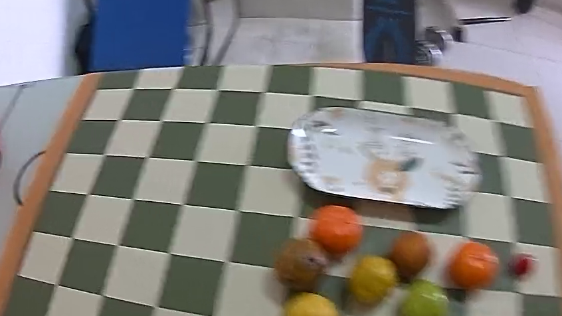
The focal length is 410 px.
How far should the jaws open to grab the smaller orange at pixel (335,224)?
6.5 cm.
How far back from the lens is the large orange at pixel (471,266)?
45.0 cm.
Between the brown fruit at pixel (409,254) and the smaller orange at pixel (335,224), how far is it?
10.0 cm.
